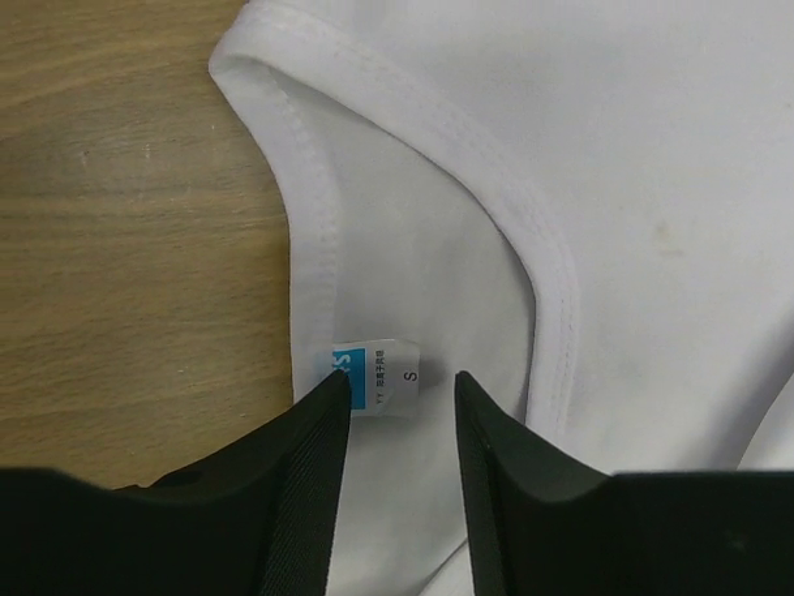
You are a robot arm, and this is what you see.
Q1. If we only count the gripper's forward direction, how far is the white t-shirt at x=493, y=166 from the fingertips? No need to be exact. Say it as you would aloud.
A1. four centimetres

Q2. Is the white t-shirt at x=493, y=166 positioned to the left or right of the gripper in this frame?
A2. right

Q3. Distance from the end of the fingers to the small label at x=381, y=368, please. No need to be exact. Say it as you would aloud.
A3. one centimetre

